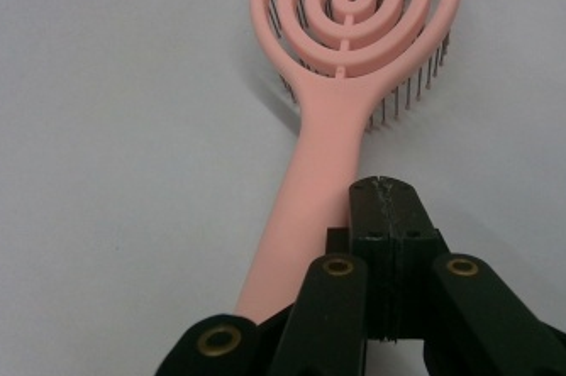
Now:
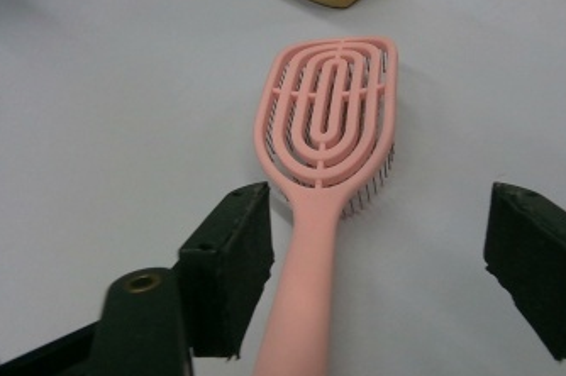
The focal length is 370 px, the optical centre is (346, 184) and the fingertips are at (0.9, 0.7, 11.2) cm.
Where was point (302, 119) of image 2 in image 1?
out of view
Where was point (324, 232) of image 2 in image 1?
[344, 136]
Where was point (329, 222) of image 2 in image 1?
[352, 124]
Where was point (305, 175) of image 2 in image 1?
[323, 58]
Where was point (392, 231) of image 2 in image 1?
[432, 153]
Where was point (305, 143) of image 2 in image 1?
[325, 13]
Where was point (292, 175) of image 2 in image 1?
[303, 58]
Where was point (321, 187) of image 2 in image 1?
[343, 76]
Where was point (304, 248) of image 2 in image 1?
[313, 154]
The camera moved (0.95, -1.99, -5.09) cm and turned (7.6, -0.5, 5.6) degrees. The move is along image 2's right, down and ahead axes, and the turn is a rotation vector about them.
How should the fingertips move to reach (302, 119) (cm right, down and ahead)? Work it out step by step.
Same point in image 1: out of view, so can't triangulate
Depth ≈ 19.0 cm
Right of the camera = (x − centre x) × depth ÷ focal length = (302 − 346) × 19.0 ÷ 370 = -2.3 cm
Down from the camera = (y − centre y) × depth ÷ focal length = (119 − 184) × 19.0 ÷ 370 = -3.3 cm
Offset = (right, down, depth) − fingertips = (-2.3, -3.3, 19.0) − (0.9, 0.7, 11.2) = (-3.2, -4.0, 7.8) cm
Between the fingers? no
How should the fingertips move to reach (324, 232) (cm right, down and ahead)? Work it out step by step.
Same point in image 1: (344, 136)
Lens distortion: small
Corrected for the turn = (344, 136) rotated by (-7.6, 0.5, -5.6) degrees = (345, 186)
Parallax in y = 186 − 232 = -46 px
Pixels from centre = 186 − 184 = 2 px
Depth = (focal length × move down − pixels from centre × move ahead) ÷ parallax = (370 × (-1.99) − 2 × (-5.09)) ÷ (-46) = (-736.3 − (-10.18)) ÷ (-46) = -726.12 ÷ (-46) = 15.8 cm
Right of the camera = (x − centre x) × depth ÷ focal length = (324 − 346) × 15.8 ÷ 370 = -0.9 cm
Down from the camera = (y − centre y) × depth ÷ focal length = (232 − 184) × 15.8 ÷ 370 = 2.0 cm
Offset = (right, down, depth) − fingertips = (-0.9, 2.0, 15.8) − (0.9, 0.7, 11.2) = (-1.8, 1.3, 4.6) cm
Between the fingers? no
